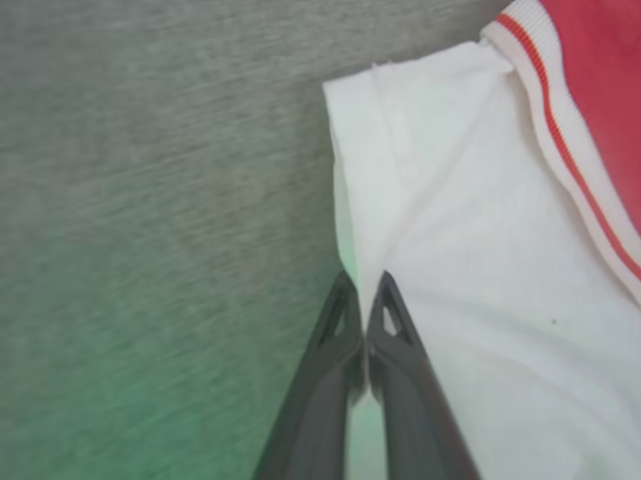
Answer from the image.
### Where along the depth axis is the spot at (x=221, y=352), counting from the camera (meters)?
About 0.113 meters

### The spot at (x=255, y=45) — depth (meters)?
About 0.116 meters

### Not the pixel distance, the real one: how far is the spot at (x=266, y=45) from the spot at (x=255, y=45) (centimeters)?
About 0.3 centimeters

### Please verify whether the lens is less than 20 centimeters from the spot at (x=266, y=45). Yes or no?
Yes

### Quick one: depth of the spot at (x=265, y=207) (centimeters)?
About 11.4 centimeters

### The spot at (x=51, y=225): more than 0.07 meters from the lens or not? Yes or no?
Yes

